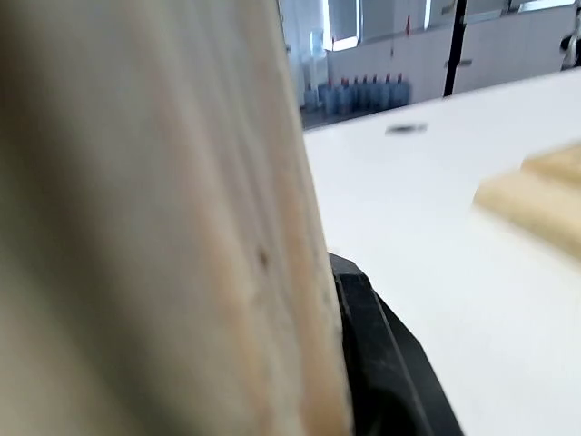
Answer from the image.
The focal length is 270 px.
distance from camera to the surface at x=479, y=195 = 214 mm
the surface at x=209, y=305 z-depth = 41 mm
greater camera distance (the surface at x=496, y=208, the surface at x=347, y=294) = the surface at x=496, y=208
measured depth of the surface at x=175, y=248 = 38 mm
